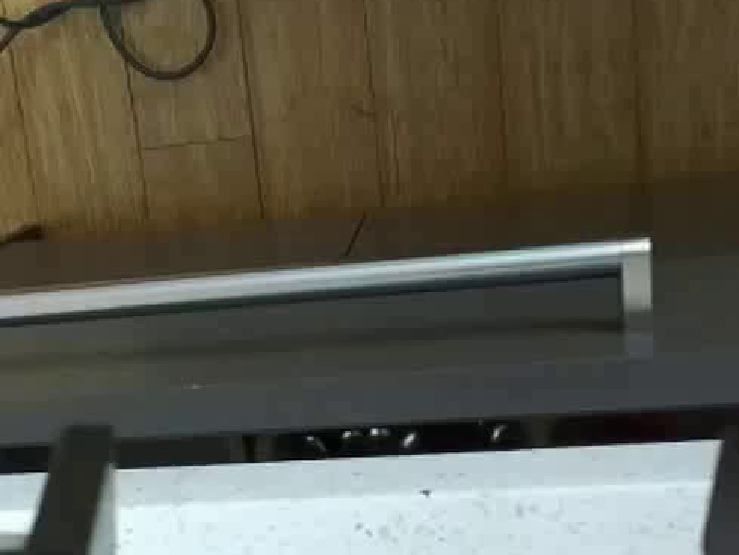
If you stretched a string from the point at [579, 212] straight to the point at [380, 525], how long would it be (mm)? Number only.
713
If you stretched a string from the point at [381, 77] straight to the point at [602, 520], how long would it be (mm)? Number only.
916
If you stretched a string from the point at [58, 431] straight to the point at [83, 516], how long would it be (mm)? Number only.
320
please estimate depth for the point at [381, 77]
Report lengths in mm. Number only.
1234
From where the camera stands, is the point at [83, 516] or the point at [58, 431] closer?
point at [83, 516]
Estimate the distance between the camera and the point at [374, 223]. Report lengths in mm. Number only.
1088
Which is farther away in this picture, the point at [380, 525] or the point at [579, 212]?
point at [579, 212]
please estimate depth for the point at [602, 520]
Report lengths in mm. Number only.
368
